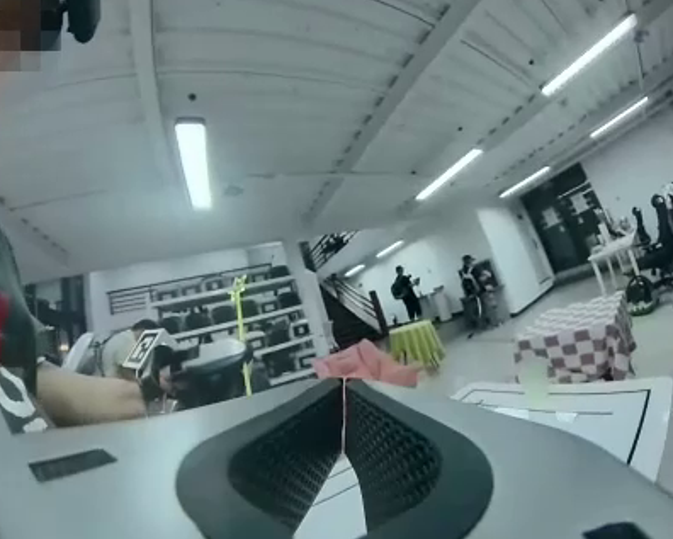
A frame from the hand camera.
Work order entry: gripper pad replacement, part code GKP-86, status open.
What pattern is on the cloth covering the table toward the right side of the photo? It has a checkered pattern of light and darker squares.
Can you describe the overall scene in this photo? This is a large indoor room with a white ceiling and long bright lights, seen at a tilt from a gripper's camera. Cloth-covered tables, shelves and a staircase are visible, and a couple of people stand in the background. At the left edge, someone's arm is close to the camera.
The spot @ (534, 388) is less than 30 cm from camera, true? no
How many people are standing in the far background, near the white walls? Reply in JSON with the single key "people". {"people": 2}
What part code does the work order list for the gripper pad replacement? The work order lists the part code GKP-86.
